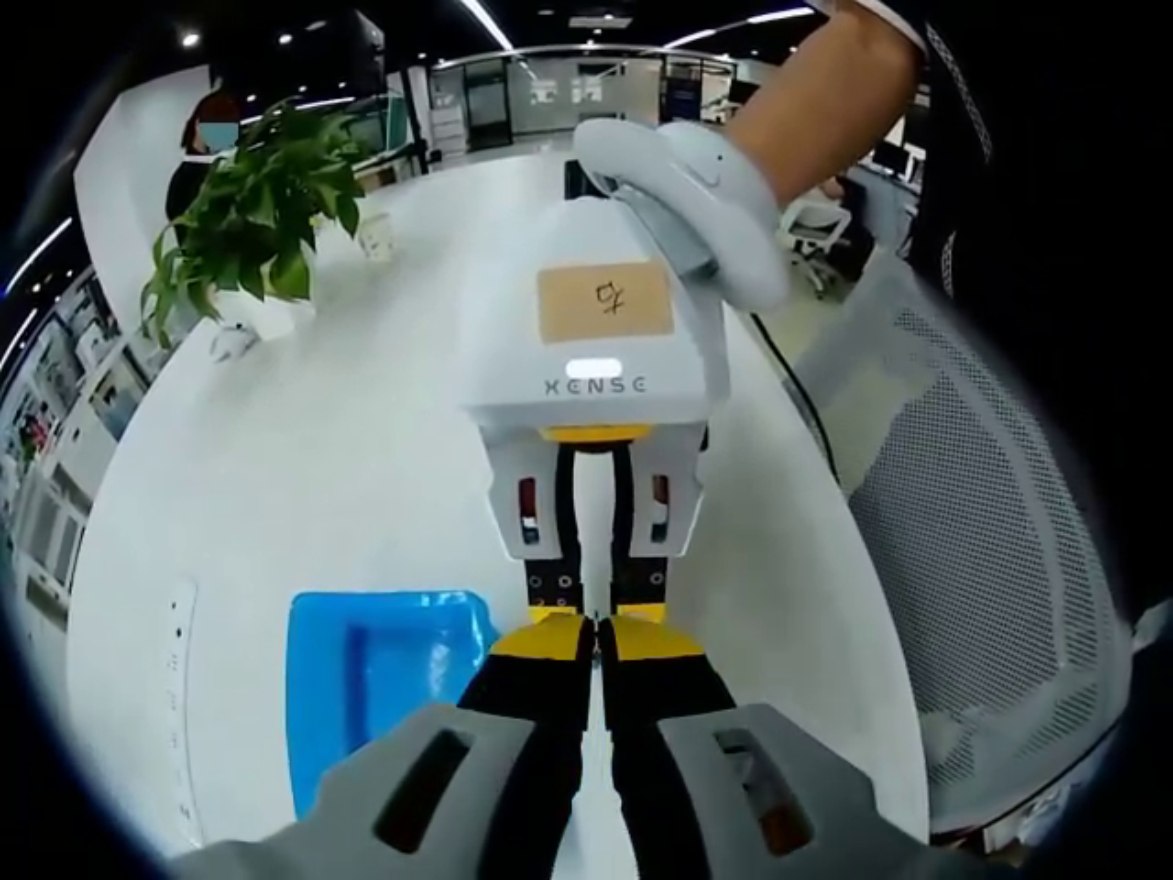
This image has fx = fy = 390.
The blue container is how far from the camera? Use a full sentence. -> From the lens, the blue container is about 182 mm away.
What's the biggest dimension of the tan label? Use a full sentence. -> The length of the tan label is about 25 mm.
